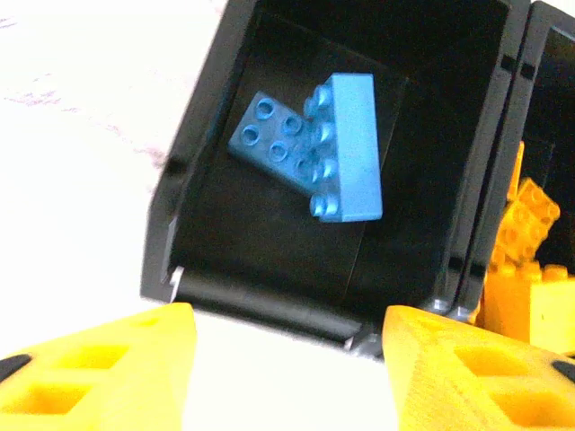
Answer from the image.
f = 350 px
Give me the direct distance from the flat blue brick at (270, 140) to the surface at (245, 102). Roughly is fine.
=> I'd say 3 cm.
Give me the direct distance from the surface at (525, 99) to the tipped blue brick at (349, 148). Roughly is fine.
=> I'd say 8 cm.
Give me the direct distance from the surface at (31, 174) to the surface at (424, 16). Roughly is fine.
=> I'd say 21 cm.
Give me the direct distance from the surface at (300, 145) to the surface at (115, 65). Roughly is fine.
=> I'd say 11 cm.
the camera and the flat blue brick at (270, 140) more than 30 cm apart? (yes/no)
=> No
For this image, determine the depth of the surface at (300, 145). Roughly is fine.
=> 19 cm from the camera.
